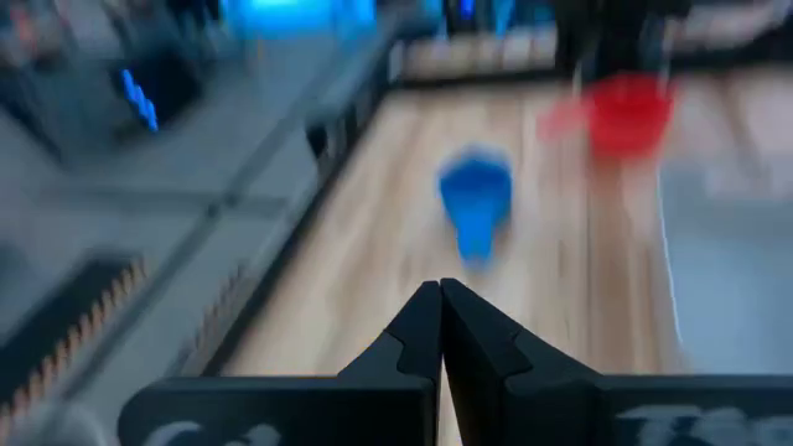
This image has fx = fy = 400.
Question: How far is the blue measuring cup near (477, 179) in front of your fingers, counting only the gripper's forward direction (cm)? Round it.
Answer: 36

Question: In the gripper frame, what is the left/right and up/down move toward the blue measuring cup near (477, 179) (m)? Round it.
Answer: 0.08 to the right; 0.05 down

